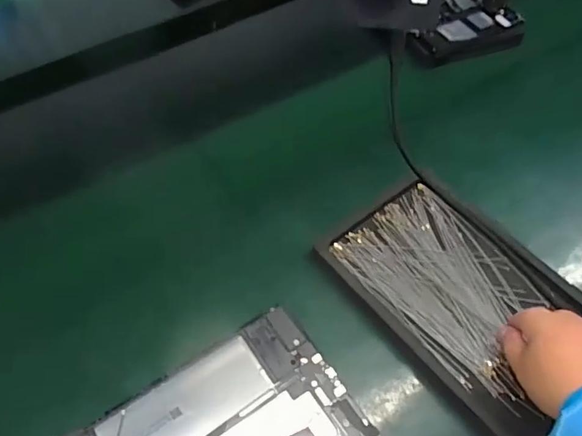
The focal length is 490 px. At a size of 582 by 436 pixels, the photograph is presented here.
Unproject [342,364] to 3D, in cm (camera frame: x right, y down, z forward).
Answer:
(4.4, 12.5, 41.7)

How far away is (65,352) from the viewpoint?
0.45m

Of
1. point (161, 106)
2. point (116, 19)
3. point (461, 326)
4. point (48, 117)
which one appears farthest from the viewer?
point (116, 19)

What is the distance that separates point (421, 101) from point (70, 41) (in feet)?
1.89

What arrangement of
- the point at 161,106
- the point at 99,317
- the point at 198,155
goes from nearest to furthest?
the point at 99,317 → the point at 198,155 → the point at 161,106

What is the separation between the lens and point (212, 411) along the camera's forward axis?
37.4cm

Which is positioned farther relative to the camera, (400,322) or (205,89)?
(205,89)

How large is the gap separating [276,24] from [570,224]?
0.48m

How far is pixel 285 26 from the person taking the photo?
2.431ft

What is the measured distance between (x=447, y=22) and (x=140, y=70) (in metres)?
0.42

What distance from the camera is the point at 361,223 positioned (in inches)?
18.99

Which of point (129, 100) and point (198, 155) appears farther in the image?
point (129, 100)

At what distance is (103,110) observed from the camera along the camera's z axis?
0.66m

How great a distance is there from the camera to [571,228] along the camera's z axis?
54.1 cm

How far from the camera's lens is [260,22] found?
0.73 meters

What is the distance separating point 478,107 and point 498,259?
0.813 ft

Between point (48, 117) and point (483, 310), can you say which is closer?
point (483, 310)

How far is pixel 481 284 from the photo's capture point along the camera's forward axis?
0.45 m

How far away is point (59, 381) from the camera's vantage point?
1.427 feet

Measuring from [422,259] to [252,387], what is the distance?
197 millimetres

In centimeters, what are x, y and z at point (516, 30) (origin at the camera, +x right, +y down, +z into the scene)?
(30.1, -24.9, 66.1)

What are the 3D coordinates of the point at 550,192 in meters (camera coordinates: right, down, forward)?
(0.299, -0.029, 0.566)

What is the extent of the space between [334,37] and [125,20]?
358 millimetres
